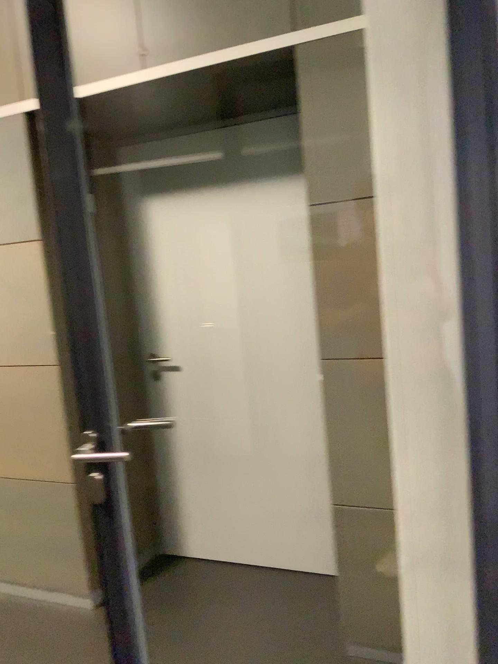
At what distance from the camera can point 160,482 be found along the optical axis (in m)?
2.74

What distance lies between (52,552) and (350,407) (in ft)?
4.98

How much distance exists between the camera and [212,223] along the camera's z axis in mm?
2436

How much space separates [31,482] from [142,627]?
0.78 metres

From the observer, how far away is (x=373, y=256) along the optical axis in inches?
67.5

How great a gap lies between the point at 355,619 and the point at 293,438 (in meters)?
0.76

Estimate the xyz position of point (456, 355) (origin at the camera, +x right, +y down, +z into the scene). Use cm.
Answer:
(39, 5, 105)

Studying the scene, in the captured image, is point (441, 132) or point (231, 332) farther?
point (231, 332)

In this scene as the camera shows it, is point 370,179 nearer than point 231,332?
Yes

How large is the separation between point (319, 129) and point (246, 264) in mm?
794

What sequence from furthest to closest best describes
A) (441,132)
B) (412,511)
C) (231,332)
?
(231,332) → (412,511) → (441,132)

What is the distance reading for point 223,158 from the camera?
7.78 ft

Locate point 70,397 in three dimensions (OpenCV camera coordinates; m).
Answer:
(-0.72, 0.27, 2.21)

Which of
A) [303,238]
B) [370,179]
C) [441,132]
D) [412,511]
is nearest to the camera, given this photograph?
[441,132]

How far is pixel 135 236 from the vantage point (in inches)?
101

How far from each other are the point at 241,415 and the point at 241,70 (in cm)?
143

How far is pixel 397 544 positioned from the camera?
1765 millimetres

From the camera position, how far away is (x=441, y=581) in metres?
1.20

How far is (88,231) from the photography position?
2.36 meters

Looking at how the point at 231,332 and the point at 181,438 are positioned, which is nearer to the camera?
the point at 231,332

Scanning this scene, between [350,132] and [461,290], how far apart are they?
92 centimetres

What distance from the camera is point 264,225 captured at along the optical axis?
7.72 feet

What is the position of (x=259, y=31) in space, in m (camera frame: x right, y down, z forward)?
(0.03, -0.95, 1.76)
